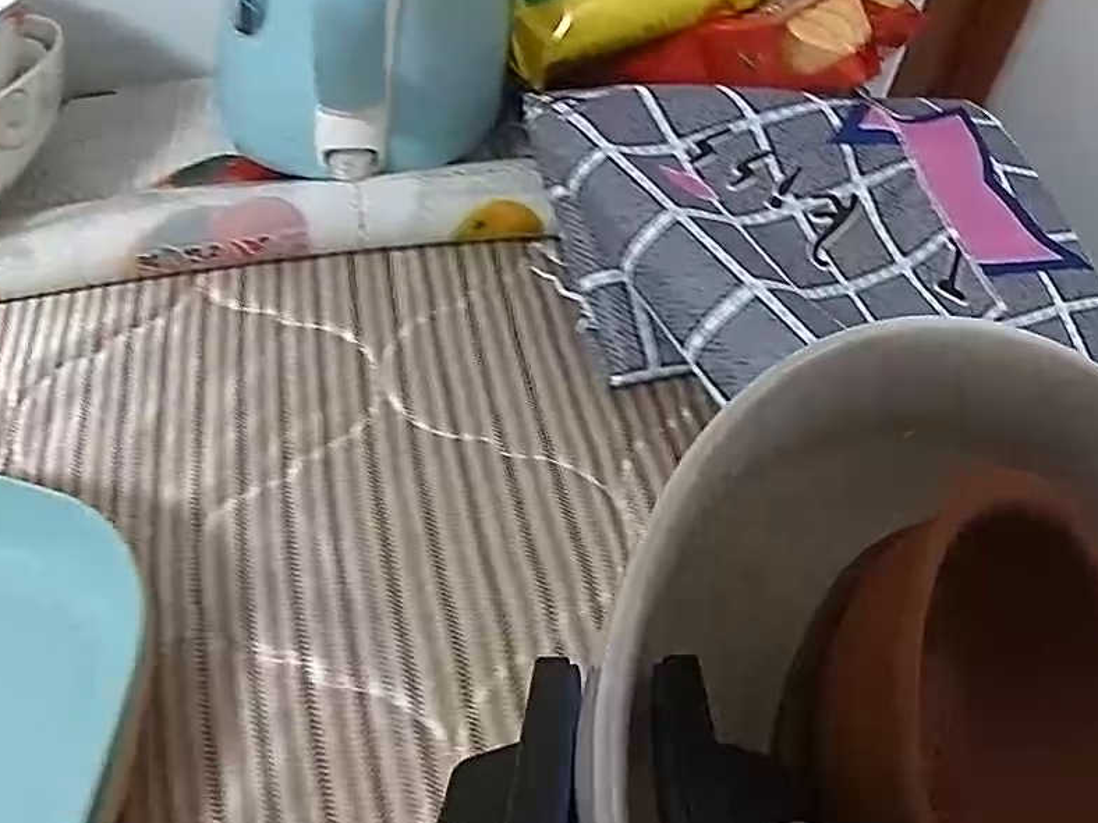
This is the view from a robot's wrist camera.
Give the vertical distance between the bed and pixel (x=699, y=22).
~7.5 cm.
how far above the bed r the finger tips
~12.2 cm.
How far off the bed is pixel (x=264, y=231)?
~2.1 cm.
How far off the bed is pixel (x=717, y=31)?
~7.6 cm.
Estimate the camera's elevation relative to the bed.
~24.5 cm.
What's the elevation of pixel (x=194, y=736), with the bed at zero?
~0.0 cm.
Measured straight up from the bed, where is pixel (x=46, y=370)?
~0.0 cm.
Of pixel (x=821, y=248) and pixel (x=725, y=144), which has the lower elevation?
Pixel (x=821, y=248).
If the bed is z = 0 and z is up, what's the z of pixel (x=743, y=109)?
~7.3 cm.
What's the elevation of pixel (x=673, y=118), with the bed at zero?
~6.6 cm.
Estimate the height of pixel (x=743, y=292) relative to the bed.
~6.2 cm.
